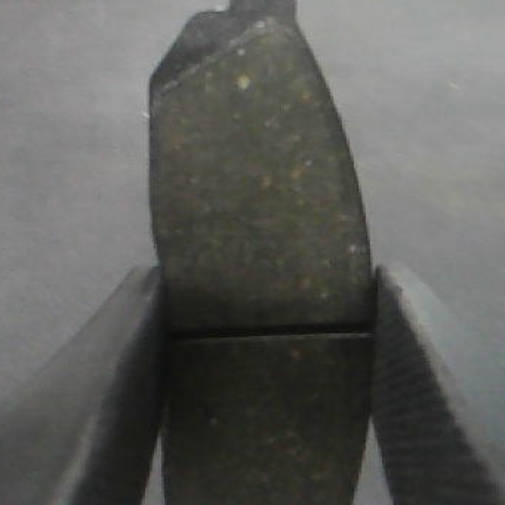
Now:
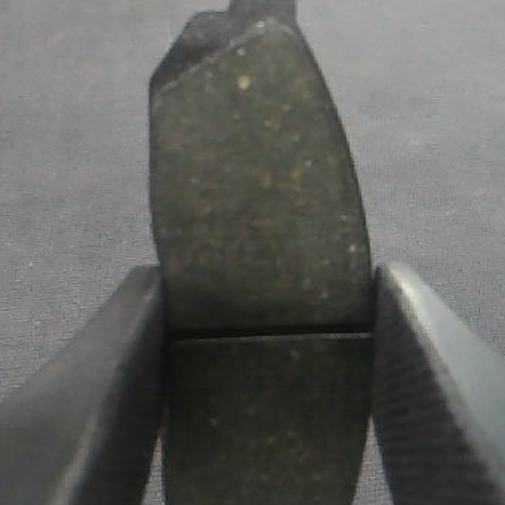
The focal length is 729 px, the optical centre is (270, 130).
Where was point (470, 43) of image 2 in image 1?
[391, 14]
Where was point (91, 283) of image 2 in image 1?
[23, 234]
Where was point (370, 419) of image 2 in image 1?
on the gripper
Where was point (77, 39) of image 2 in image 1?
[11, 16]
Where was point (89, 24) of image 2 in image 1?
[23, 3]
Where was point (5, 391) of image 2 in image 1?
out of view
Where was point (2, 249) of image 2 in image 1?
out of view
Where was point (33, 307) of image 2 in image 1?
out of view
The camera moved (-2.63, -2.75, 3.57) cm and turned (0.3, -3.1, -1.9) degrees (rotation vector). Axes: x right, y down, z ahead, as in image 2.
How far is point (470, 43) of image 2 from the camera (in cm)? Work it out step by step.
In image 1: (391, 14)
Lens distortion: small
With the camera's turn undone = (391, 14) rotated by (-0.3, 3.1, 1.9) degrees = (436, 21)
Parallax in x = 436 − 470 = -34 px
Pixels from centre = 436 − 270 = 166 px
Depth = (focal length × move right − pixels from centre × move ahead) ÷ parallax = (729 × (-2.63) − 166 × 3.57) ÷ (-34) = (-1917.27 − 592.62) ÷ (-34) = -2509.89 ÷ (-34) = 73.8 cm
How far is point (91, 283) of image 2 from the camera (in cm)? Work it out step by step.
In image 1: (23, 234)
Lens distortion: small
With the camera's turn undone = (23, 234) rotated by (-0.3, 3.1, 1.9) degrees = (63, 229)
Parallax in y = 229 − 283 = -54 px
Pixels from centre = 229 − 130 = 99 px
Depth = (focal length × move down − pixels from centre × move ahead) ÷ parallax = (729 × (-2.75) − 99 × 3.57) ÷ (-54) = (-2004.75 − 353.43) ÷ (-54) = -2358.18 ÷ (-54) = 43.7 cm
